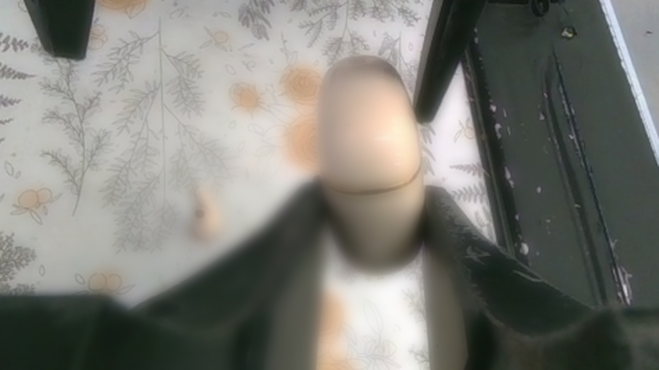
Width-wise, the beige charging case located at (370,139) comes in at 0.022 m.
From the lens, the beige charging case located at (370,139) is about 0.125 m away.
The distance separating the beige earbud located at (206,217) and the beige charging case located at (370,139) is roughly 0.227 m.
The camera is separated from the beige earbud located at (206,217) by 0.326 m.
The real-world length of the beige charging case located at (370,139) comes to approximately 0.050 m.
